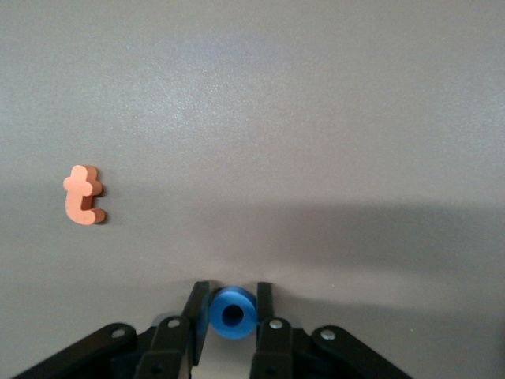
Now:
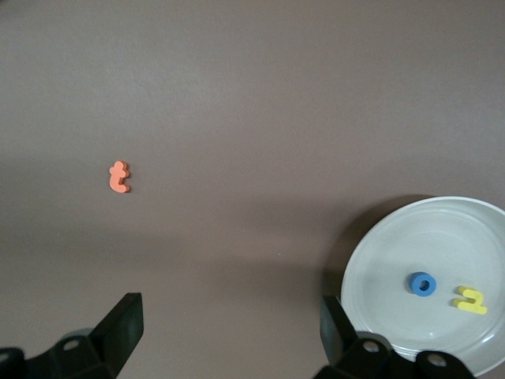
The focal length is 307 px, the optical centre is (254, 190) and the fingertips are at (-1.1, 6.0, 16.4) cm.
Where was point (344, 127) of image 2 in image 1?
out of view
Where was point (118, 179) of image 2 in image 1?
[81, 199]
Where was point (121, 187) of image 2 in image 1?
[87, 215]
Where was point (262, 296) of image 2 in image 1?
out of view
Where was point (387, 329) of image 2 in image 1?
out of view
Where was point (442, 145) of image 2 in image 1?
out of view
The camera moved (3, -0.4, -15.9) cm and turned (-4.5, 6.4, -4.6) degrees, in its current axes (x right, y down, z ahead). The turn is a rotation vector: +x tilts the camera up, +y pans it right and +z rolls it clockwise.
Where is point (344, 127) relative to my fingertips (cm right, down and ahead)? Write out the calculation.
Same point in image 1: out of view, so can't triangulate
Estimated depth ≈ 30.1 cm
Right of the camera = (x − centre x) × depth / focal length = (344 − 254) × 30.1 / 307 = 8.8 cm
Down from the camera = (y − centre y) × depth / focal length = (127 − 190) × 30.1 / 307 = -6.2 cm
From the fingertips = (right, down, depth) − fingertips = (8.8, -6.2, 30.1) − (-1.1, 6.0, 16.4) = (9.9, -12.2, 13.7) cm
Would the fingertips close on that exact spot? no
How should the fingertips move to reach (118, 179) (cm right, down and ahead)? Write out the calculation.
Same point in image 1: (81, 199)
Lens distortion: small
With the camera's turn undone = (81, 199) rotated by (4.5, -6.4, 4.6) degrees = (33, 158)
Parallax in x = 33 − 118 = -85 px
Pixels from centre = 33 − 254 = -221 px
Depth = (focal length × move right − pixels from centre × move ahead) / parallax = (307 × 3 − (-221) × (-15.9)) / (-85) = (921 − 3513.9) / (-85) = -2592.9 / (-85) = 30.5 cm
Right of the camera = (x − centre x) × depth / focal length = (118 − 254) × 30.5 / 307 = -13.5 cm
Down from the camera = (y − centre y) × depth / focal length = (179 − 190) × 30.5 / 307 = -1.1 cm
From the fingertips = (right, down, depth) − fingertips = (-13.5, -1.1, 30.5) − (-1.1, 6.0, 16.4) = (-12.4, -7.1, 14.1) cm
Would the fingertips close on that exact spot? no
